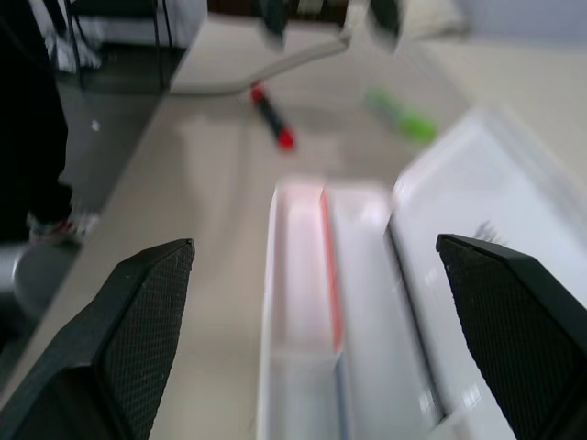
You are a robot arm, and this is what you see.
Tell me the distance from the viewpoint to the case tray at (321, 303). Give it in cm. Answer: 22.1 centimeters
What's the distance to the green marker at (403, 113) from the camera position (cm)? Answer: 40.7 centimeters
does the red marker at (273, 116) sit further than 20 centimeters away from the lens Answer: yes
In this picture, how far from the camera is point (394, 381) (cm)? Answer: 18.6 centimeters
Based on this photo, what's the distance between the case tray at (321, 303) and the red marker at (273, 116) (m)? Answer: 0.206 meters
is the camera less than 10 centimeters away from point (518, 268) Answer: yes
